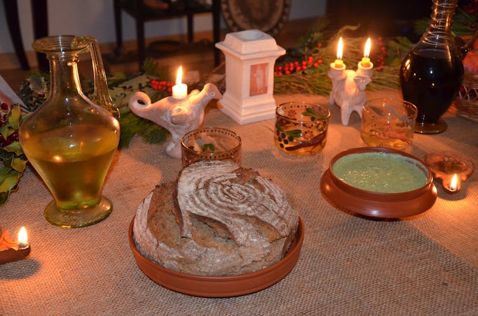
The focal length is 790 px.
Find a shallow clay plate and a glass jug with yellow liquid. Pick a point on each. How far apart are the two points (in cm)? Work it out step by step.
Shallow clay plate: at (219, 282), depth ≈ 103.1 cm
Glass jug with yellow liquid: at (72, 134), depth ≈ 117.8 cm
Difference across the image ≈ 29.7 cm
Depth difference = 117.8 - 103.1 = 14.7 cm
Total distance = √(difference across the image² + depth difference²) = √(29.7² + 14.7²) = 33.1 cm
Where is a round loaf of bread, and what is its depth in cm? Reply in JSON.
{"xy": [215, 221], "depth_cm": 103.6}
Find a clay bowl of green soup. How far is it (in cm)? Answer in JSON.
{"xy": [379, 182], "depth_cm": 121.8}
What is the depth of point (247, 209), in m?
1.059
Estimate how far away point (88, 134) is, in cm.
118.3
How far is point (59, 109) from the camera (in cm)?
117.9
